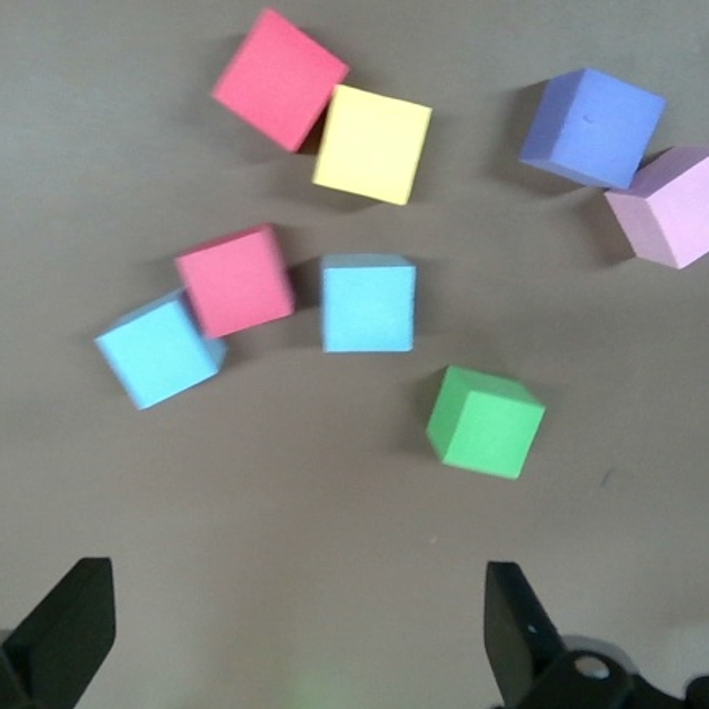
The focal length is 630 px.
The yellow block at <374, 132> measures 0.06 m across.
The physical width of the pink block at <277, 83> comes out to 0.06 m.
